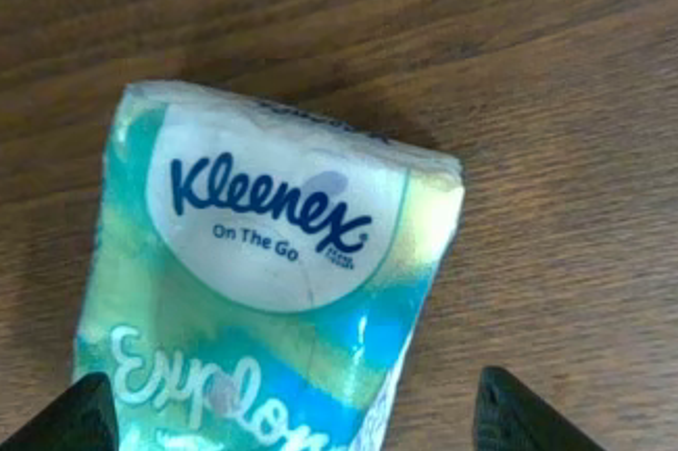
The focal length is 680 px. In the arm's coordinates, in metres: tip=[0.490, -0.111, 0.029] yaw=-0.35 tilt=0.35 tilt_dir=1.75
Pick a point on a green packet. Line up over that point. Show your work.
Green packet: pixel (278, 218)
Spot straight below the gripper: (294, 404)
Error right in the image ≈ -0.003 m
Error up in the image ≈ 0.026 m
Image right, in the arm's axes = (cos(yaw), sin(yaw)) = (cos(-0.35), sin(-0.35)) = (0.939, -0.343)
Image up, in the arm's axes = (-sin(yaw), cos(yaw)) = (0.343, 0.939)
Move = error right × image right + error up × image up = -0.003 × (0.939, -0.343) + 0.026 × (0.343, 0.939) = (0.006, 0.025) m
New position = tip + move = (0.490, -0.111) + (0.006, 0.025) = (0.496, -0.086) m
Length of the move = √(0.006² + 0.025²) = 0.026 m
Lined up before the move (within 0.02 m)? 0.026 ≥ 0.02, so no
